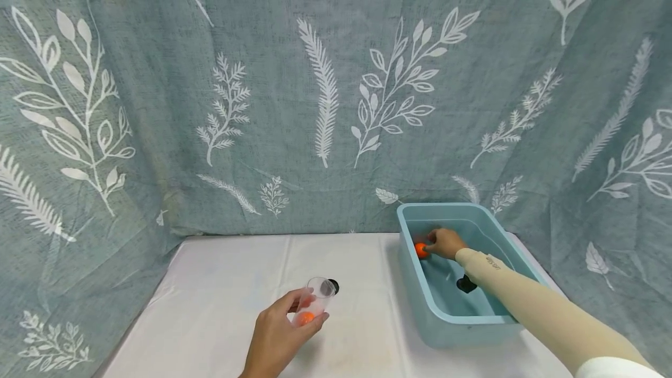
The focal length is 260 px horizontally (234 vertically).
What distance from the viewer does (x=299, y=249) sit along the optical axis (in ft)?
2.398

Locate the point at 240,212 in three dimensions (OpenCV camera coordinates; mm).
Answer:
(-253, 70, 705)

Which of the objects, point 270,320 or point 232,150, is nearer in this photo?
point 270,320

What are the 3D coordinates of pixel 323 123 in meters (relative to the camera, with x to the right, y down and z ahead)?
(-0.025, -0.153, 0.553)

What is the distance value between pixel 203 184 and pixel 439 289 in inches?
25.58

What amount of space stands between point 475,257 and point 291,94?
1.621ft

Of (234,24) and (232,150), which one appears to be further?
(232,150)

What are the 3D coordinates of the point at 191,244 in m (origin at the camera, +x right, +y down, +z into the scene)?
(-0.402, 0.171, 0.746)

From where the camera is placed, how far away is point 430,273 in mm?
682

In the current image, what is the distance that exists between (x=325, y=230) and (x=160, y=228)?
40.3cm

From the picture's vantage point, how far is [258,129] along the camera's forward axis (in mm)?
564

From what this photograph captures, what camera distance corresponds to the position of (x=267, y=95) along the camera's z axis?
51.8cm

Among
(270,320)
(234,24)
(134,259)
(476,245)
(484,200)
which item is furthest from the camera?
(484,200)

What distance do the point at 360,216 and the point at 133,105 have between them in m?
0.581

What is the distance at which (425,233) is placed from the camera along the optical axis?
700 millimetres

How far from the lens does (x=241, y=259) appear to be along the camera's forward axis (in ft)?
2.289

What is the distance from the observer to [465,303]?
2.003 ft

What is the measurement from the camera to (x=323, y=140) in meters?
0.578

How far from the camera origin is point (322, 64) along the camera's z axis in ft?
1.585

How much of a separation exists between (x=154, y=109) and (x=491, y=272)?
0.723 m

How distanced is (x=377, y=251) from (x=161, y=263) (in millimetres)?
541

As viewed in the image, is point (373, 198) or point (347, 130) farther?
point (373, 198)

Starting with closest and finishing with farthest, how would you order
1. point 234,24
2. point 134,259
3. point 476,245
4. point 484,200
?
1. point 234,24
2. point 134,259
3. point 476,245
4. point 484,200
